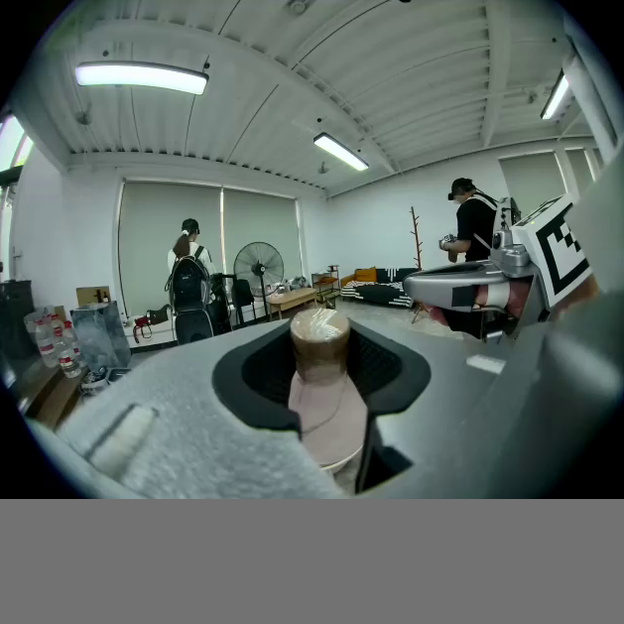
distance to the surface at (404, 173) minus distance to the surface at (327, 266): -123 centimeters
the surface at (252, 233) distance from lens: 284 centimeters
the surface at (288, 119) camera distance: 151 centimeters
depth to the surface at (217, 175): 221 centimeters
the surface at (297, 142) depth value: 198 centimeters
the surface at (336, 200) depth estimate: 394 centimeters
